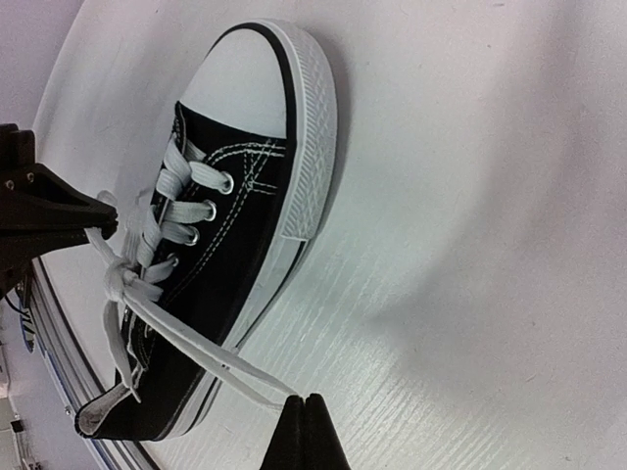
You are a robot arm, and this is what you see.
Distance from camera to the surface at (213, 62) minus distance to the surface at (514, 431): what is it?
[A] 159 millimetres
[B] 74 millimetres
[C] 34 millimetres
[C] 34 millimetres
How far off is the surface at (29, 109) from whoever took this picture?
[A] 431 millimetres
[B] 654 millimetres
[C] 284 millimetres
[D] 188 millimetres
[A] 431 millimetres
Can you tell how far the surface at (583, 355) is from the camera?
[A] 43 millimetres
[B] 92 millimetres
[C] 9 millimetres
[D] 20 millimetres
[B] 92 millimetres
